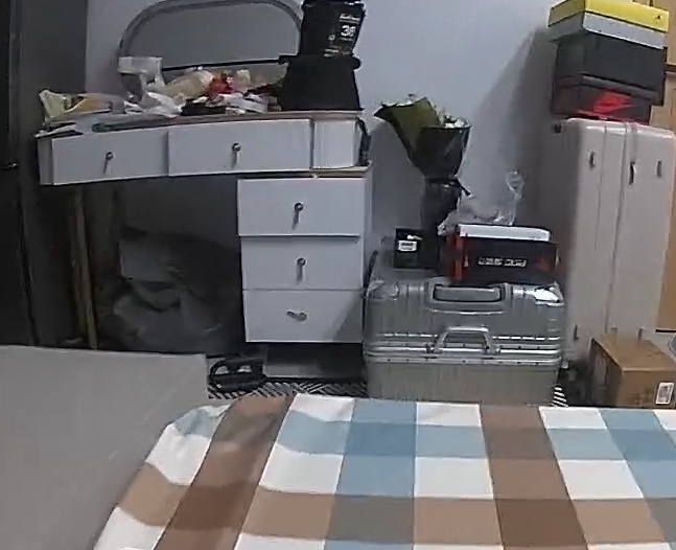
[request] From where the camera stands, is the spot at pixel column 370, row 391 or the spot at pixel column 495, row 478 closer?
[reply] The spot at pixel column 495, row 478.
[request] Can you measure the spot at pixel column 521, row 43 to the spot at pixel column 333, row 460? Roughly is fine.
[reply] 6ft.
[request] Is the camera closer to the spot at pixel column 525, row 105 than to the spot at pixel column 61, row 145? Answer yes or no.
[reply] No.
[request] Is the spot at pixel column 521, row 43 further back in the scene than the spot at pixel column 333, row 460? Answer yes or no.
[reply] Yes.
